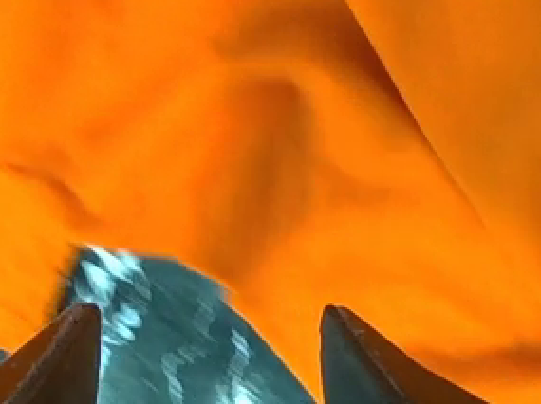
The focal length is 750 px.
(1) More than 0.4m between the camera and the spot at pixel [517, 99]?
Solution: No.
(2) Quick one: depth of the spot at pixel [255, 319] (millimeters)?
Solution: 228mm.
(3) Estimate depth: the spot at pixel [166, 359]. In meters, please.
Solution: 0.257m.
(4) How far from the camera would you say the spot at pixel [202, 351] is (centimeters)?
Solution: 25.0cm.
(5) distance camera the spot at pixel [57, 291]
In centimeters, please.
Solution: 26.2cm.
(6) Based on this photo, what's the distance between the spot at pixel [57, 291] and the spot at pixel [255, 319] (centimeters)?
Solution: 7.9cm.
